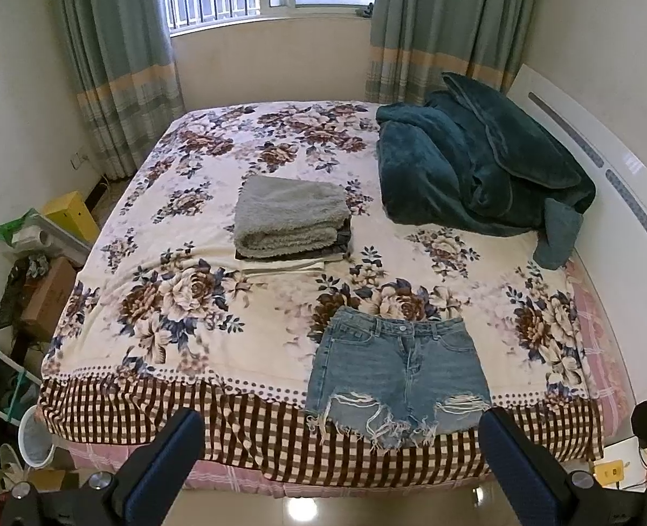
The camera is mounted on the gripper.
How long would a straight line from the point at (158, 235) to the shorts at (400, 375) be in millimetres?
=> 922 mm.
Range to the point at (82, 237) in millimetres?
=> 1601 mm.
Which sits closer to the camera, the teal blanket at (473, 162) or the bed at (133, 405), in this frame?
=> The bed.
I wonder if the shorts at (400, 375) is further away from the camera than the point at (548, 113).
=> No.
How far do you reckon the bed at (133, 405) is from the teal blanket at (473, 162) in millimetres?
=> 1275 mm.
Tell me the distance from the viewpoint to the point at (158, 235). Use millimetres.
=> 1075 mm.
